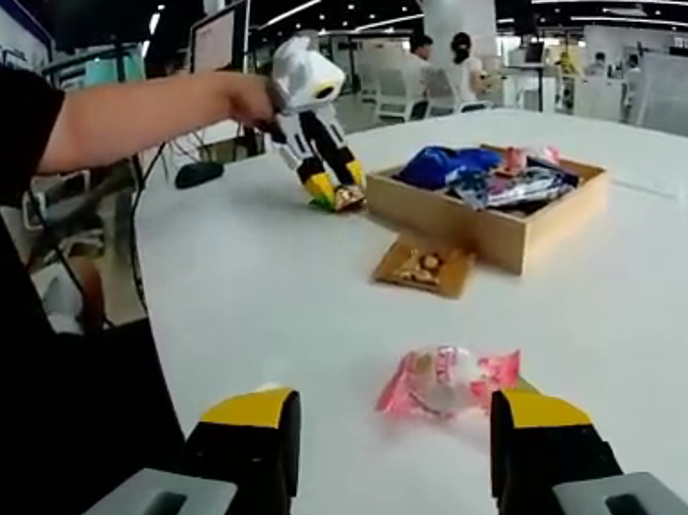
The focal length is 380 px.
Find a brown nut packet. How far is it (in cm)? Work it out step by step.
Position in the image: (435, 268)
Edge pixels: (383, 257), (466, 275)
Apparent span = √((466 − 383)² + (275 − 257)²) = 85 px
Real span ≈ 7.0 cm
Distance from the camera = focal length × real span / apparent span = 380 × 7.0 / 85 = 31.3 cm
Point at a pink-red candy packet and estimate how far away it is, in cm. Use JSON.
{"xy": [441, 383], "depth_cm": 16.7}
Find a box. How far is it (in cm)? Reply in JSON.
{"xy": [507, 241], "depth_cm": 28.7}
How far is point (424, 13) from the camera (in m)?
5.018
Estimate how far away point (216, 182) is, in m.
0.613
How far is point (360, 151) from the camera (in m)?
0.733
